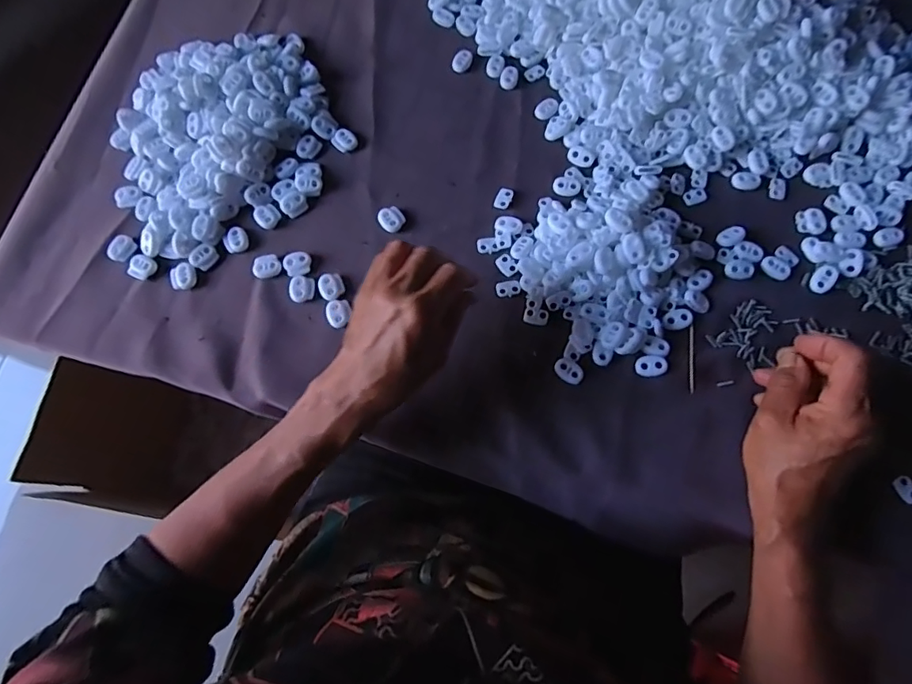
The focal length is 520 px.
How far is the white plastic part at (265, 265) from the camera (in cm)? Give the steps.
Edge pixels: (251, 266), (281, 266)
Actual span: about 2.4 cm
Apparent span = 281 - 251 = 30 px
Depth = focal length * actual span / apparent span = 520 * 2.4 / 30 = 41.6 cm
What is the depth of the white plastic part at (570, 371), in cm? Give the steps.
Edge pixels: (556, 362), (581, 380)
Actual span: about 2.4 cm
Apparent span = sqrt((581 - 556)^2 + (380 - 362)^2) = 31 px
Depth = focal length * actual span / apparent span = 520 * 2.4 / 31 = 40.3 cm
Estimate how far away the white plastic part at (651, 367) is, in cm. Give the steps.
Edge pixels: (634, 366), (668, 366)
Actual span: about 2.5 cm
Apparent span = 668 - 634 = 34 px
Depth = focal length * actual span / apparent span = 520 * 2.5 / 34 = 38.2 cm
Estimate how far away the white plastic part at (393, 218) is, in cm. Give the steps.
Edge pixels: (376, 220), (406, 220)
Actual span: about 2.5 cm
Apparent span = 406 - 376 = 30 px
Depth = focal length * actual span / apparent span = 520 * 2.5 / 30 = 43.3 cm
